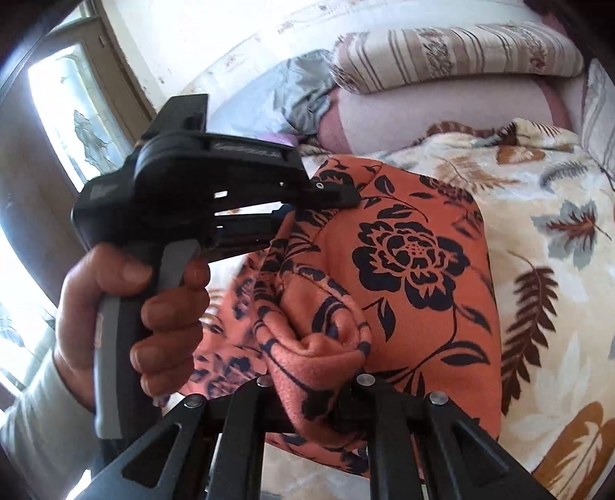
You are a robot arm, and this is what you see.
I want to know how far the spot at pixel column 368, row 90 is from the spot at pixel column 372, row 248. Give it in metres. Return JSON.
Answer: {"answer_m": 0.561}
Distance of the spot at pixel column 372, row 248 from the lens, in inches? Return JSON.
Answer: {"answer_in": 5.8}
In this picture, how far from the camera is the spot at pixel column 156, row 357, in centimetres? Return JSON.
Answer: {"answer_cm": 8.3}
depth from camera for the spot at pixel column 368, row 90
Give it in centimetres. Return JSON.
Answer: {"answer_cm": 50.4}
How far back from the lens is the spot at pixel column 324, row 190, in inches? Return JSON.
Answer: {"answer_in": 6.0}
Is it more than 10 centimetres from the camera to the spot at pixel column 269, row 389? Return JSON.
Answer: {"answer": false}
